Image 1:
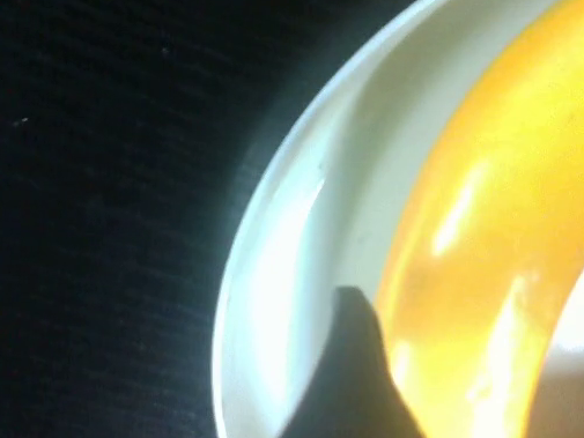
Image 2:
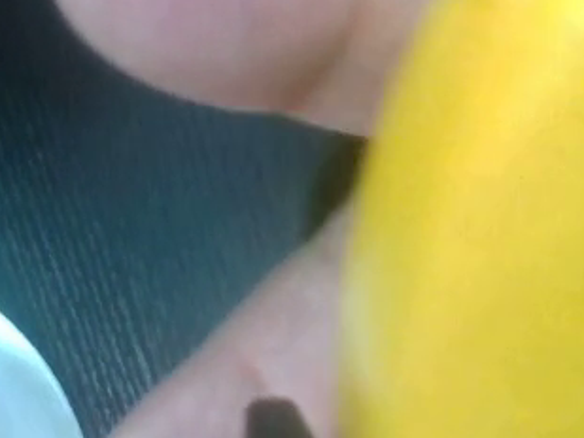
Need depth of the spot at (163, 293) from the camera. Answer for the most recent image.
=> around 32.3 cm
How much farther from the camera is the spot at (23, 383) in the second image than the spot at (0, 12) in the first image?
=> 17.7 cm
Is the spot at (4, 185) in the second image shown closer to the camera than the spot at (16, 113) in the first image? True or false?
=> false
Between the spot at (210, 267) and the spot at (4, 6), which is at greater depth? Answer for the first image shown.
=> the spot at (210, 267)
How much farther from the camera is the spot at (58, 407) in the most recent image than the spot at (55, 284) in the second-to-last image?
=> 16.4 cm
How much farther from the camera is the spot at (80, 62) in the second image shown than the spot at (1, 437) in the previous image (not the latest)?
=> 14.2 cm
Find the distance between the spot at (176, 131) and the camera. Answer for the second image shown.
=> around 31.6 cm
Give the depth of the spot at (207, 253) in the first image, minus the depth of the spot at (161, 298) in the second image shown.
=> -17.9 cm
